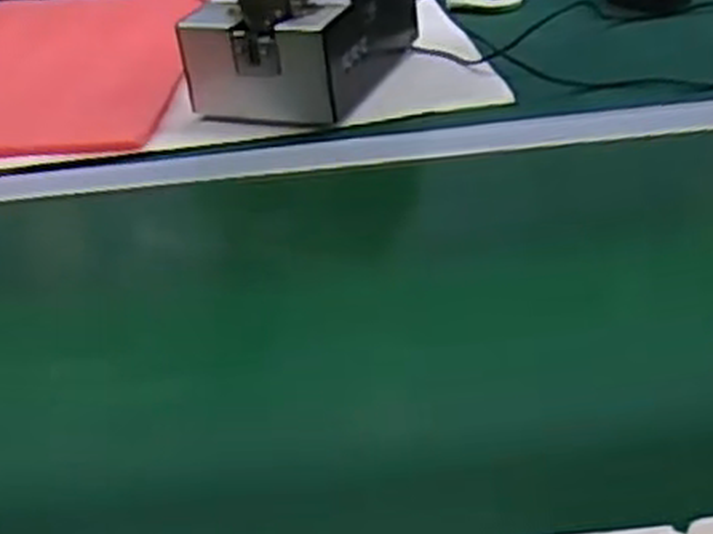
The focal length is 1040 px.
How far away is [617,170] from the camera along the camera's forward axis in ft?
4.450

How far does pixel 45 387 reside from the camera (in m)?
1.124

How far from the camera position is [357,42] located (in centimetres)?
78.3

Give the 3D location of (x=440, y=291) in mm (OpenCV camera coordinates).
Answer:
(108, 32, 1346)

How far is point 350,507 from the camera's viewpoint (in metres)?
1.303

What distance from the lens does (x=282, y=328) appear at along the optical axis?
128.6cm

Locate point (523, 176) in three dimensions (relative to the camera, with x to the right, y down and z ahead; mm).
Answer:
(216, -117, 1348)

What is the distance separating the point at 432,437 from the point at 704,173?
0.487 meters

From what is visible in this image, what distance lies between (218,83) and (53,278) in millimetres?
433

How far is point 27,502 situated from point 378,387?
1.473ft

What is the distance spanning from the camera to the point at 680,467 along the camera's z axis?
136.0 cm

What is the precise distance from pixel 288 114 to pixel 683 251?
759mm

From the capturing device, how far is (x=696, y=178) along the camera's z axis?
1349mm

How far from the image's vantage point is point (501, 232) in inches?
53.42

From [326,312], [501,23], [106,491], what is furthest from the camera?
[326,312]

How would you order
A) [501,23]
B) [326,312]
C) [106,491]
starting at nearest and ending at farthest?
[501,23] → [106,491] → [326,312]

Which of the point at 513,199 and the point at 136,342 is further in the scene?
the point at 513,199

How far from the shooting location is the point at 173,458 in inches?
47.71

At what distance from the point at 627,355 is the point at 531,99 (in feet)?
2.206

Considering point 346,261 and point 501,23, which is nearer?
point 501,23

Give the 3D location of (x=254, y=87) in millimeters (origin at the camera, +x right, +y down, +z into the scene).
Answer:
(-76, -135, 782)

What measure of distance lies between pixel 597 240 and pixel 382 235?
28.7 centimetres
